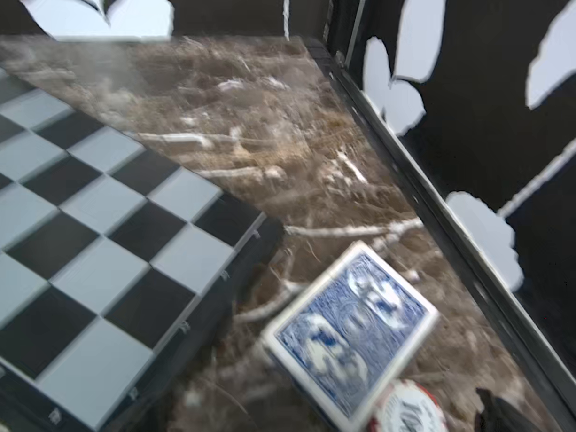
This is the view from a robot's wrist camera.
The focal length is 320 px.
how much do we shift the wrist sideways to center the fingers on the black-and-grey checkered board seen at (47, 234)
Give it in centimetres. Count right as positive.
Answer: -14.7
